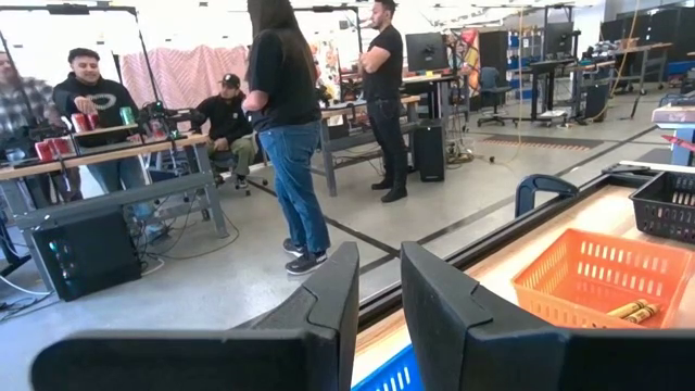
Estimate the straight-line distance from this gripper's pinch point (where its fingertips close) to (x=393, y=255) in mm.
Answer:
2154

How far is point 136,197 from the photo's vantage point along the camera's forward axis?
2329 mm

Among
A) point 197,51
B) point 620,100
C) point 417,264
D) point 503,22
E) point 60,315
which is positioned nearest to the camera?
point 417,264

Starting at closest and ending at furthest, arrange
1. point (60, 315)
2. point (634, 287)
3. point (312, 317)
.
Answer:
point (312, 317) < point (634, 287) < point (60, 315)

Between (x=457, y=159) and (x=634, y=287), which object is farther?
(x=457, y=159)

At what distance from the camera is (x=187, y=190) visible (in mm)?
2567

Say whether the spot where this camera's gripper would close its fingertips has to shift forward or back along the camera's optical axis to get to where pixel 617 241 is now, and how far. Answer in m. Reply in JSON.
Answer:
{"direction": "forward", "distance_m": 0.266}

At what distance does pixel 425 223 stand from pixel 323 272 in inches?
102.14

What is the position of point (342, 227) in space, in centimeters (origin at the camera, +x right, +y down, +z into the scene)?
(-5.9, 22.6, 274.3)

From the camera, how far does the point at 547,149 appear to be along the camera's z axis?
4009 mm

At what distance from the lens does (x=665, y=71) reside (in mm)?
4814

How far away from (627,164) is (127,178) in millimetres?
2807

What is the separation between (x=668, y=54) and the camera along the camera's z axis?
4.518m

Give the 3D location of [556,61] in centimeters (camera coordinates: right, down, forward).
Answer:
(260.6, -173.1, 440.0)

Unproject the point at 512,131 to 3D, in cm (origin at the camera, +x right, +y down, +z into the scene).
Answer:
(230.1, -94.5, 498.0)

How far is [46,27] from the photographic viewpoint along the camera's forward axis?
2724 millimetres

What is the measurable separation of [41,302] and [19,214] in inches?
22.59

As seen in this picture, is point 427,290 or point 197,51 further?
point 197,51

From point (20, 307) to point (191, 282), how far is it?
3.535ft

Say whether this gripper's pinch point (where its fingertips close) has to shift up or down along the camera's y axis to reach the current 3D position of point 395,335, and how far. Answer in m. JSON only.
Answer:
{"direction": "down", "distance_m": 0.122}

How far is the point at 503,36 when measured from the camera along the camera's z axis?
4.326 metres

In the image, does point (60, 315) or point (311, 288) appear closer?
point (311, 288)

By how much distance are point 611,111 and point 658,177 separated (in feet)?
18.794

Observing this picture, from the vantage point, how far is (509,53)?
4591 mm

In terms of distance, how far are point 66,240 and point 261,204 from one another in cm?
160.7

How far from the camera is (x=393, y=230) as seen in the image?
8.394 ft

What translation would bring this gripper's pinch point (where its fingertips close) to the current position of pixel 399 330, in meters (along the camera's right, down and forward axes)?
(0.041, 0.120, 0.258)
